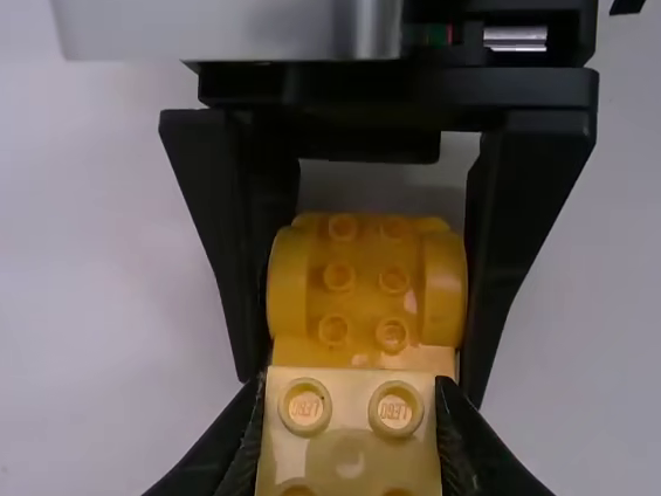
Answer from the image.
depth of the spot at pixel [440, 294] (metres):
0.12
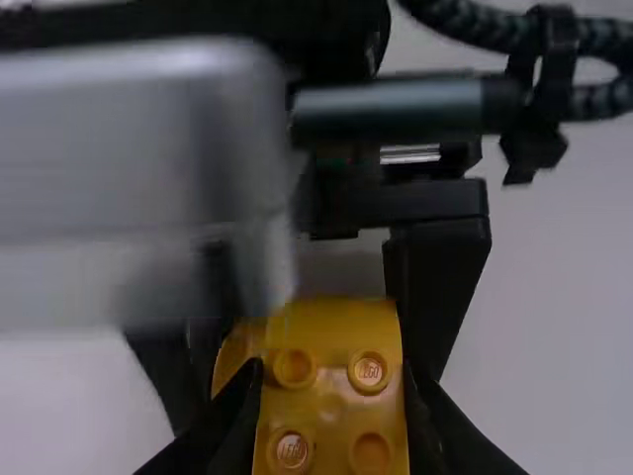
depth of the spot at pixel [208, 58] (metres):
0.03
